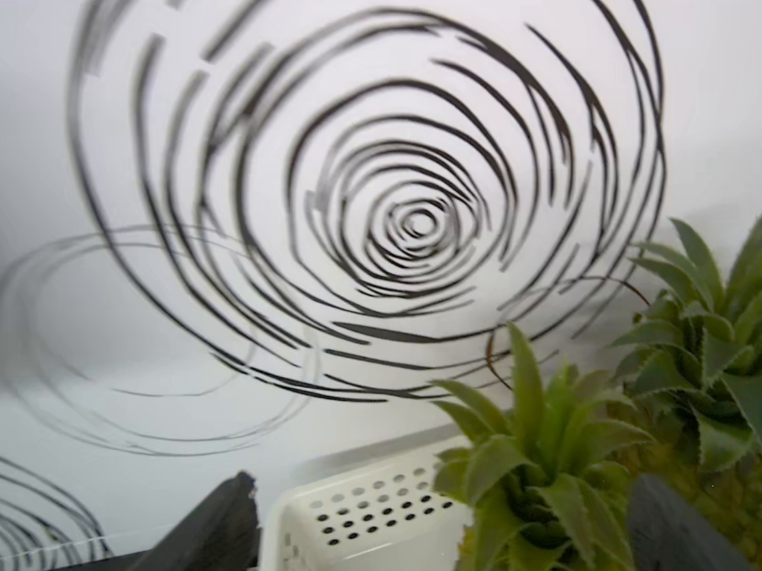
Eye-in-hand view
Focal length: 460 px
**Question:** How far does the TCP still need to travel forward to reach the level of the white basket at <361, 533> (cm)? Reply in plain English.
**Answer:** In the pointing direction, the distance still to close between the jaws and the white basket at <361, 533> is 15.0 cm.

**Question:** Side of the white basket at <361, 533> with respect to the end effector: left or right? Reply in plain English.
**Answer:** To grasp the white basket at <361, 533>, the jaws have to slide left.

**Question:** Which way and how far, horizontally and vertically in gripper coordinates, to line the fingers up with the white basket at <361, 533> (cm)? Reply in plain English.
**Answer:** To line the gripper up with the white basket at <361, 533> in its own frame, it should move 6.2 cm to the left and 24.9 cm down.

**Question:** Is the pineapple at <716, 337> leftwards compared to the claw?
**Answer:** No

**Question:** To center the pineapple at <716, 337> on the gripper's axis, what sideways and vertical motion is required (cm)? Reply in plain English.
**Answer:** Aligning the claw with the pineapple at <716, 337> in the gripper's own frame takes 11.8 cm to the right and 3.7 cm down.

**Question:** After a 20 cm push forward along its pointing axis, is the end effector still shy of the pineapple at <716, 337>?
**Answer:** No

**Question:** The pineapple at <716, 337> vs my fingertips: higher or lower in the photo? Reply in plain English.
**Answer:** In the photo, the pineapple at <716, 337> appears higher than the fingertips.

